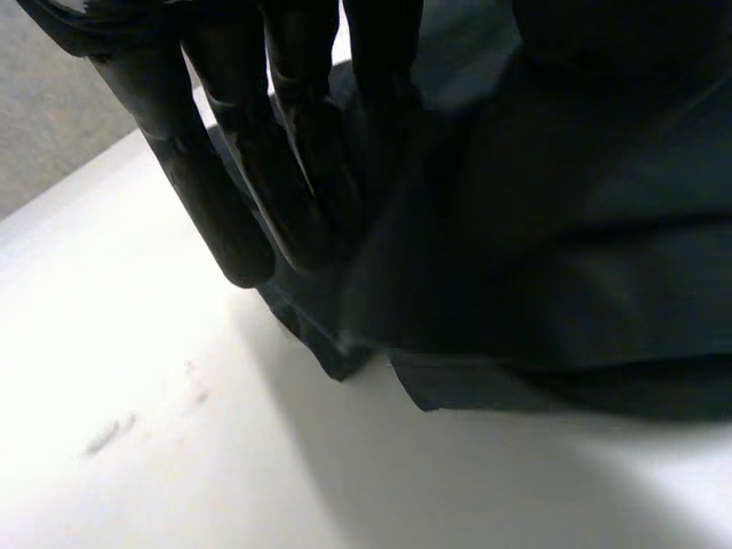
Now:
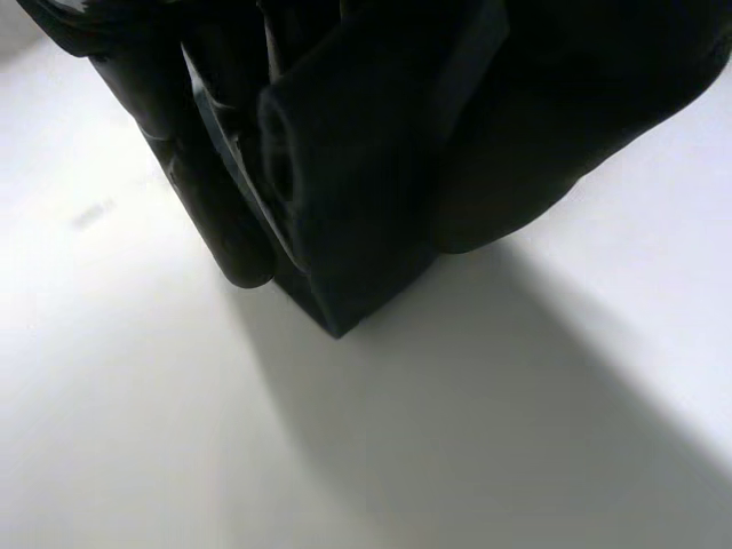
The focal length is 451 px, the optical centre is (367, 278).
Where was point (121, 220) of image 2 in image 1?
[148, 451]
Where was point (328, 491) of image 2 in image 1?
out of view
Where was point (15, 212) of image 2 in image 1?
[14, 423]
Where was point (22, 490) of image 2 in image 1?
out of view
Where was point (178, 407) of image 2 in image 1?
out of view
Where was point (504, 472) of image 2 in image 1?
out of view
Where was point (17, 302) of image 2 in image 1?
out of view
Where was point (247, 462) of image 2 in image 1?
out of view
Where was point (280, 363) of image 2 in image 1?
out of view
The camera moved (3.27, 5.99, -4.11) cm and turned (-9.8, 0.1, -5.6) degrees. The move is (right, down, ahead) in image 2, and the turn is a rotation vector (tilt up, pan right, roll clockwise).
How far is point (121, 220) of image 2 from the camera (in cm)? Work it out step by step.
Same point in image 1: (148, 451)
Lens distortion: small
With the camera's turn undone = (148, 451) rotated by (9.8, -0.1, 5.6) degrees = (145, 347)
Disparity in y = 347 - 220 = 127 px
Pixels from centre = 347 - 278 = 69 px
Depth = (focal length · move down - pixels from centre · move ahead) / disparity = (451 · 5.99 - 69 · (-4.11)) / 127 = (2701.49 - (-283.59)) / 127 = 2985.08 / 127 = 23.5 cm
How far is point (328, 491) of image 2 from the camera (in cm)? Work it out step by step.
Same point in image 1: out of view, so can't triangulate
Depth by eye ≈ 13.6 cm
